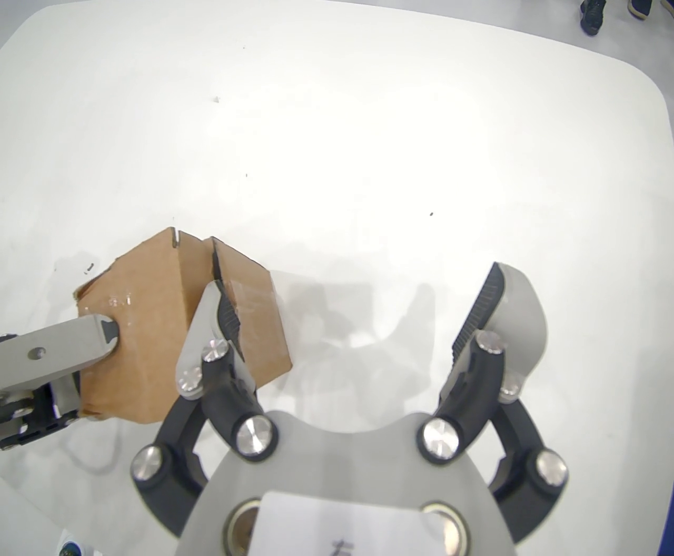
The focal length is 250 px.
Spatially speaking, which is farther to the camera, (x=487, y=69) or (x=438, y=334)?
(x=487, y=69)

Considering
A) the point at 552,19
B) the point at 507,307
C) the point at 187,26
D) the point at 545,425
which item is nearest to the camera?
the point at 507,307

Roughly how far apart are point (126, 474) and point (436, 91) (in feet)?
1.40

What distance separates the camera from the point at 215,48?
0.927 ft

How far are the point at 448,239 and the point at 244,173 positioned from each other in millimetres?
192

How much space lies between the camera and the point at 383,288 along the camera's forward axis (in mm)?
199

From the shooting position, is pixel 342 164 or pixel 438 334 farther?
pixel 342 164

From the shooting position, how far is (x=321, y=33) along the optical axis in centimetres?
27.7

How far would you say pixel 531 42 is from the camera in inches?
10.11

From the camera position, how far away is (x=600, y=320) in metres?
0.18

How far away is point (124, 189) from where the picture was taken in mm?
238

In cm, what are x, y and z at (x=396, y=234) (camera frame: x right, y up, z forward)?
(4.5, 2.6, 21.1)

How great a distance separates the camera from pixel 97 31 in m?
0.32

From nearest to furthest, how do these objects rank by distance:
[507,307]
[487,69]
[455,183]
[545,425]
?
1. [507,307]
2. [545,425]
3. [455,183]
4. [487,69]

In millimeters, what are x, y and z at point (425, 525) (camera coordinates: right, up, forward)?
(15, -48, 44)

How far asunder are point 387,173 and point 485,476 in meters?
0.24

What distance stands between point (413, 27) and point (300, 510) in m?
0.40

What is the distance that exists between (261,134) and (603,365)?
0.34 meters

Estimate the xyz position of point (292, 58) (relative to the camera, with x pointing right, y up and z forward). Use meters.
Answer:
(-0.057, 0.228, 0.269)

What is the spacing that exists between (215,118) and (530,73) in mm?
325

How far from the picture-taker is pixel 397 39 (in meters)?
0.27

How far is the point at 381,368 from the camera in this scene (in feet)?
0.60

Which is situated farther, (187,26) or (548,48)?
(187,26)
